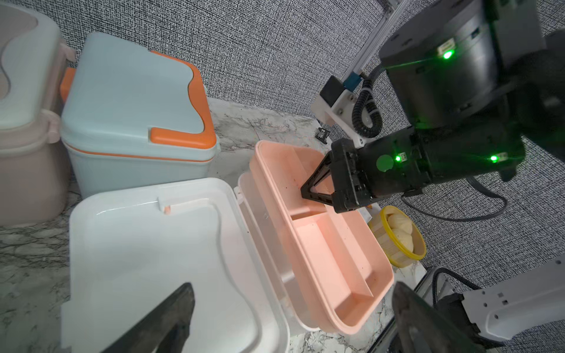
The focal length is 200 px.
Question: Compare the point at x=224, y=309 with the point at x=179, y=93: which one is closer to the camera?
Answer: point at x=224, y=309

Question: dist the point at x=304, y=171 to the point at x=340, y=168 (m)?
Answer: 0.092

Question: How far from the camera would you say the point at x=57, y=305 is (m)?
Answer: 0.216

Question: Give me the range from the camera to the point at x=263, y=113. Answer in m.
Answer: 0.699

